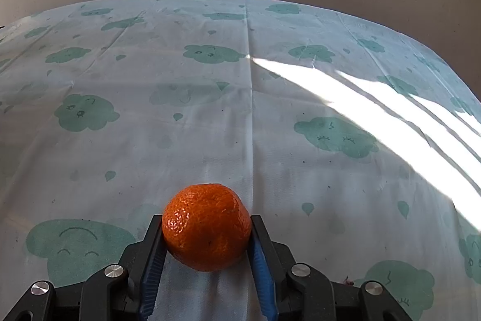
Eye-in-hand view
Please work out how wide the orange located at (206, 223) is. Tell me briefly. A grasp on the orange located at (206, 223) requires a jaw opening of about 3.7 cm.
